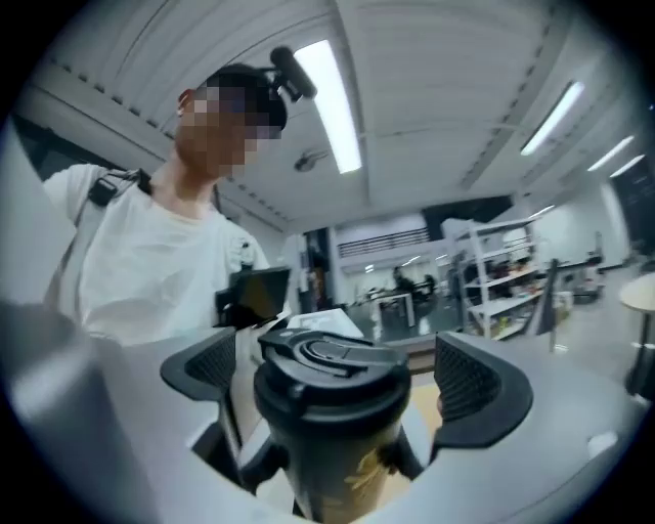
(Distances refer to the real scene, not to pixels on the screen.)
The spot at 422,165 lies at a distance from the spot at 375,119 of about 1.04 m.
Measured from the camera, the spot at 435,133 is 1.23 m away.
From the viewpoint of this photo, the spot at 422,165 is 1.73 m away.
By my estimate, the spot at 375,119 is 1.11 m from the camera.
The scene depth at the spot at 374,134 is 1.27 m.
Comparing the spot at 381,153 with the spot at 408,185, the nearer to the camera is the spot at 381,153.
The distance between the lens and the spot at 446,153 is 1.50 m.
